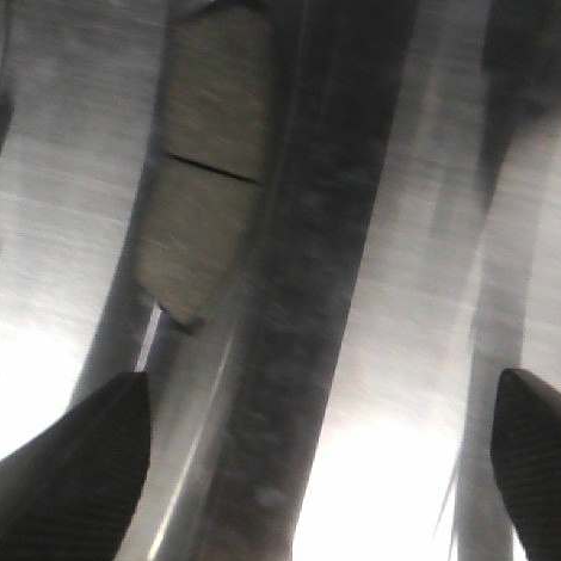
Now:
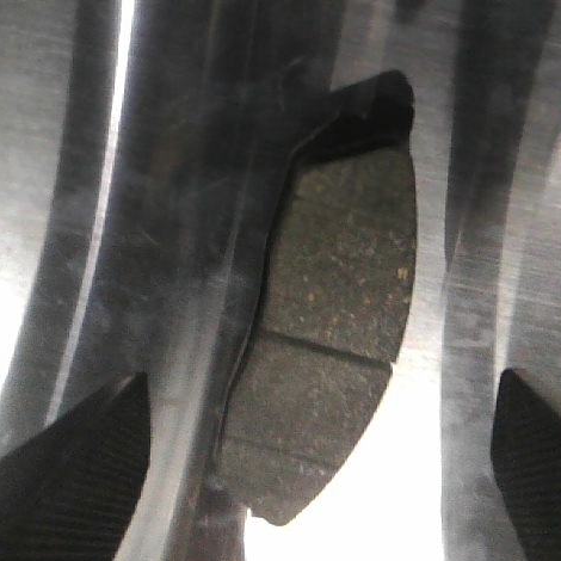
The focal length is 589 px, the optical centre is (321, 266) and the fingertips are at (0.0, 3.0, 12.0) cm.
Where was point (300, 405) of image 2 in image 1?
[196, 216]
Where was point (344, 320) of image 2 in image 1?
[220, 144]
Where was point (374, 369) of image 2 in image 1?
[248, 186]
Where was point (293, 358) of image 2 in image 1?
[186, 176]
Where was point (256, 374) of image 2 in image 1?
[162, 190]
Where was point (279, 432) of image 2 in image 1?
[184, 239]
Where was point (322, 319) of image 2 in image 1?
[205, 142]
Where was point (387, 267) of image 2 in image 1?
[247, 101]
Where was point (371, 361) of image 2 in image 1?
[245, 179]
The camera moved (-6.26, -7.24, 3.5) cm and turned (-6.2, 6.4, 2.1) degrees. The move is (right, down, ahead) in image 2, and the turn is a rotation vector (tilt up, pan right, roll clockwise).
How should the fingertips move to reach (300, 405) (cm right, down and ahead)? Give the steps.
Match in image 1: (196, 216)
Lens distortion: small
Corrected for the turn = (196, 216) rotated by (6.2, -6.4, -2.1) degrees = (120, 154)
Parallax in y = 154 - 405 = -251 px
Pixels from centre = 154 - 266 = -112 px
Depth = (focal length * move down - pixels from centre * move ahead) / parallax = (589 * (-7.24) - (-112) * 3.5) / (-251) = (-4264.36 - (-392)) / (-251) = -3872.36 / (-251) = 15.4 cm
Right of the camera = (x - centre x) * depth / focal length = (300 - 321) * 15.4 / 589 = -0.5 cm
Down from the camera = (y - centre y) * depth / focal length = (405 - 266) * 15.4 / 589 = 3.6 cm
Offset = (right, down, depth) - fingertips = (-0.5, 3.6, 15.4) - (0.0, 3.0, 12.0) = (-0.5, 0.6, 3.4) cm
Would the fingertips close on that exact spot? no
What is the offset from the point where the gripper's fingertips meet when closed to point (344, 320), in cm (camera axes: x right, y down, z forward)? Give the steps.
Match in image 1: (220, 144)
Lens distortion: small
Corrected for the turn = (220, 144) rotated by (6.2, -6.4, -2.1) degrees = (141, 77)
Parallax in y = 77 - 320 = -243 px
Pixels from centre = 77 - 266 = -189 px
Depth = (focal length * move down - pixels from centre * move ahead) / parallax = (589 * (-7.24) - (-189) * 3.5) / (-243) = (-4264.36 - (-661.5)) / (-243) = -3602.86 / (-243) = 14.8 cm
Right of the camera = (x - centre x) * depth / focal length = (344 - 321) * 14.8 / 589 = 0.6 cm
Down from the camera = (y - centre y) * depth / focal length = (320 - 266) * 14.8 / 589 = 1.4 cm
Offset = (right, down, depth) - fingertips = (0.6, 1.4, 14.8) - (0.0, 3.0, 12.0) = (0.6, -1.6, 2.8) cm
Would the fingertips close on that exact spot? no
